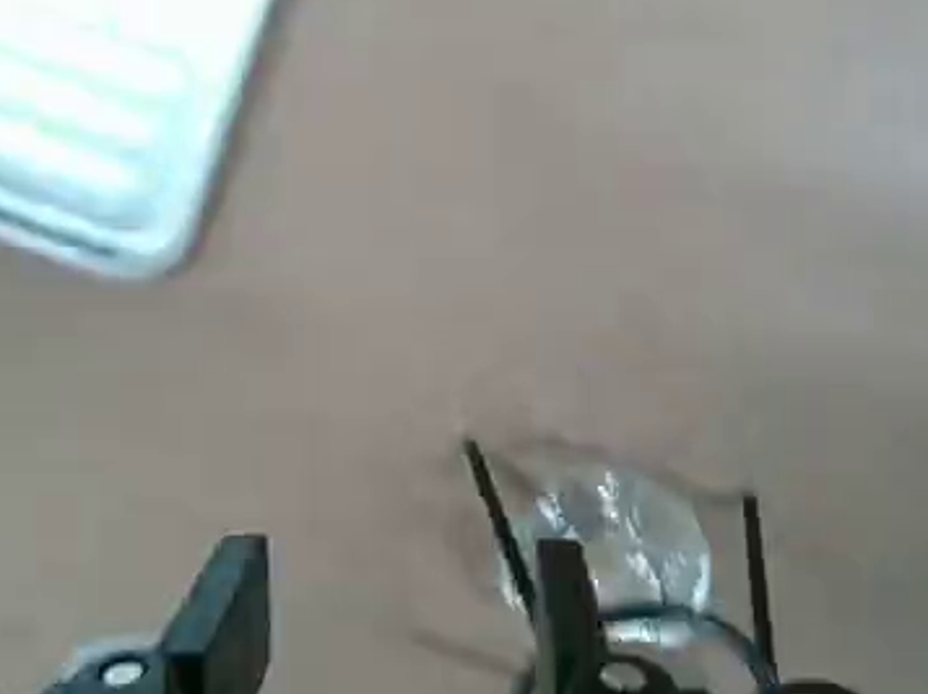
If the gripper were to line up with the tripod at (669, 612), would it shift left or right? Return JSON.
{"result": "right"}

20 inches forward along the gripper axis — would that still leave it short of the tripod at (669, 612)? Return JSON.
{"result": false}

